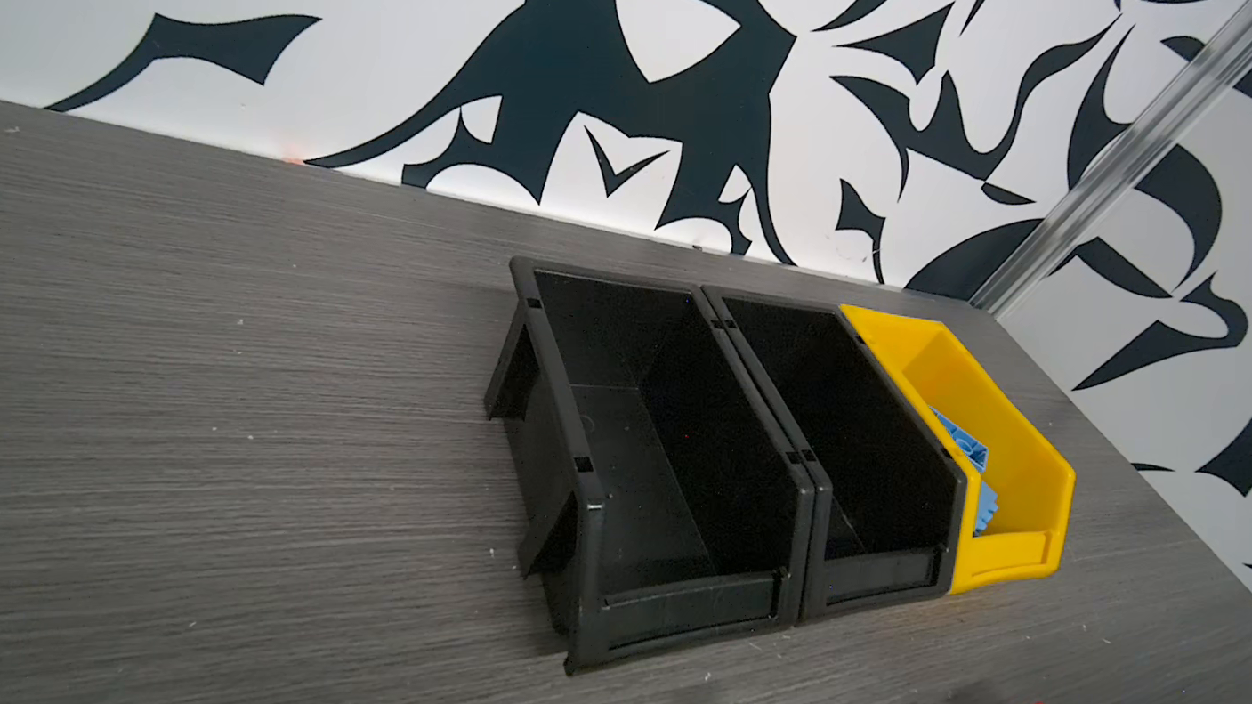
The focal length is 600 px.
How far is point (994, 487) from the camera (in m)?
0.42
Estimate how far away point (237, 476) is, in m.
0.26
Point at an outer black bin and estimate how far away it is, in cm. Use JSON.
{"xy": [666, 484], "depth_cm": 35.6}
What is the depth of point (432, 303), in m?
0.39
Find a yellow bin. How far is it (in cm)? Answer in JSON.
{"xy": [932, 369], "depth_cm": 46.1}
